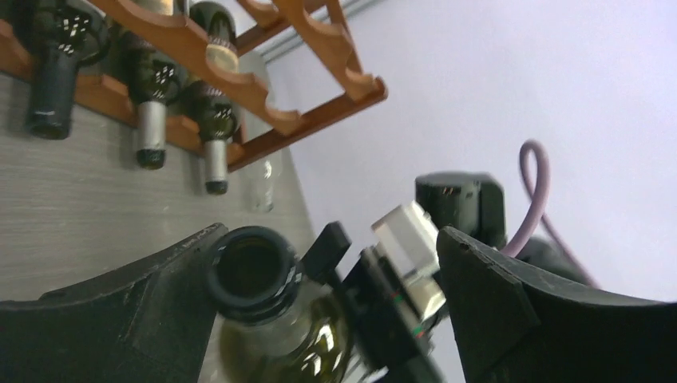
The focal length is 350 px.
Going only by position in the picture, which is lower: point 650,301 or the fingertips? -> Point 650,301.
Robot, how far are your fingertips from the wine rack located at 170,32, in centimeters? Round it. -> 26 centimeters.
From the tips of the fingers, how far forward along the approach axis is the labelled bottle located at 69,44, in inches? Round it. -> 8 inches.
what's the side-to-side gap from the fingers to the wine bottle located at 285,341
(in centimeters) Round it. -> Left: 2 centimeters.
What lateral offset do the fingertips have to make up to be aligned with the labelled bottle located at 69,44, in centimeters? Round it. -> Left: 23 centimeters.
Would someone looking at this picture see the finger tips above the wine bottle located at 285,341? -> Yes.
